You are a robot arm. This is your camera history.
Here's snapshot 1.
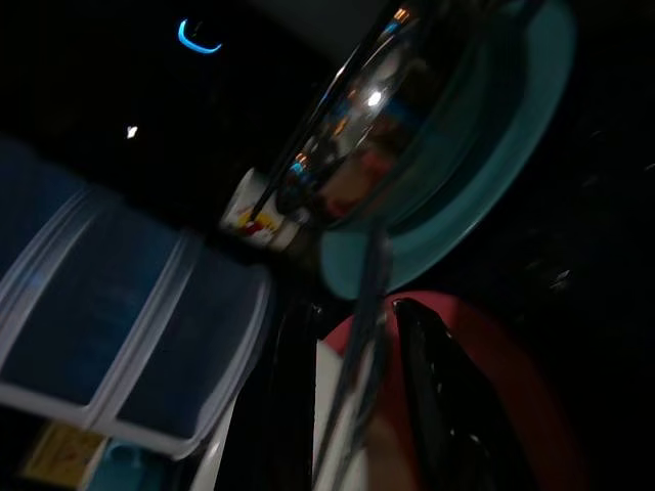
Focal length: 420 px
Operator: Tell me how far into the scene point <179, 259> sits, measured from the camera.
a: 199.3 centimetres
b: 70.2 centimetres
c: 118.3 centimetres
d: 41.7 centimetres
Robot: d: 41.7 centimetres
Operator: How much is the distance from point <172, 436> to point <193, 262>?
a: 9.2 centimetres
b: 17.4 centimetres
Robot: b: 17.4 centimetres
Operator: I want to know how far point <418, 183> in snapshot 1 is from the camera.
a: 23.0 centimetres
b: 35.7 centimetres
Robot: a: 23.0 centimetres
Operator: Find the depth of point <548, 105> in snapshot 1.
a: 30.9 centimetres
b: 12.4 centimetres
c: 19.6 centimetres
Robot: c: 19.6 centimetres
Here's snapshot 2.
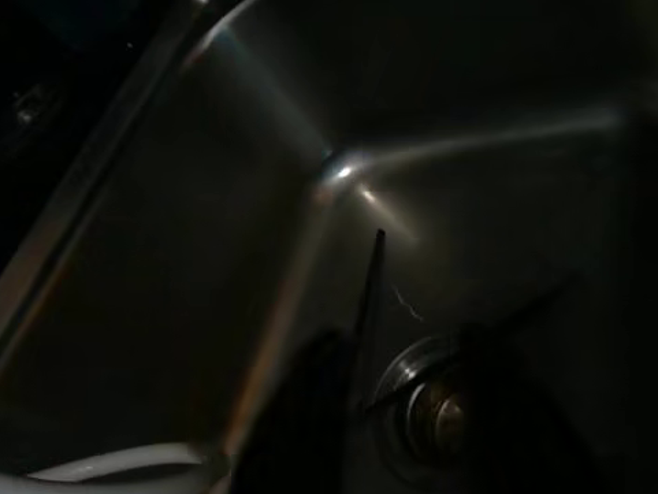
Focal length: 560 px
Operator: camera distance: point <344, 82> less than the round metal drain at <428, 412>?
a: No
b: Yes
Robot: a: No
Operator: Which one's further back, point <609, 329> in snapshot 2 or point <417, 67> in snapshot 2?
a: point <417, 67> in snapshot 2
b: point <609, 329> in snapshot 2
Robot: a: point <417, 67> in snapshot 2
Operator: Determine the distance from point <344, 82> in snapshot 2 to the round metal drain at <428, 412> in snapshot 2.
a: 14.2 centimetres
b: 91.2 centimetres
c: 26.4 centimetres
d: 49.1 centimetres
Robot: c: 26.4 centimetres
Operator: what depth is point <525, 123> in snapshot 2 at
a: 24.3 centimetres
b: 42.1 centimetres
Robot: b: 42.1 centimetres
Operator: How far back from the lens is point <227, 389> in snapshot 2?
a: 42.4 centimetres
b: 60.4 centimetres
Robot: a: 42.4 centimetres
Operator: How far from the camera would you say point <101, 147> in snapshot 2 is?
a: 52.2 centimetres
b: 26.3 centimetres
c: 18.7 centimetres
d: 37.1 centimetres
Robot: d: 37.1 centimetres
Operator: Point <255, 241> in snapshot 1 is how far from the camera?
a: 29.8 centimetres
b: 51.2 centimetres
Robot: b: 51.2 centimetres
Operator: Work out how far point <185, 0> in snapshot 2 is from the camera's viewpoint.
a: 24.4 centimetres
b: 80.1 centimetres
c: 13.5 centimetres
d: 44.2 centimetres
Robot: d: 44.2 centimetres
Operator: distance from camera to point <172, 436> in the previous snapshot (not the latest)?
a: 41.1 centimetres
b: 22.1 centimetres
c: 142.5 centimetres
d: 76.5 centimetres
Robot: a: 41.1 centimetres
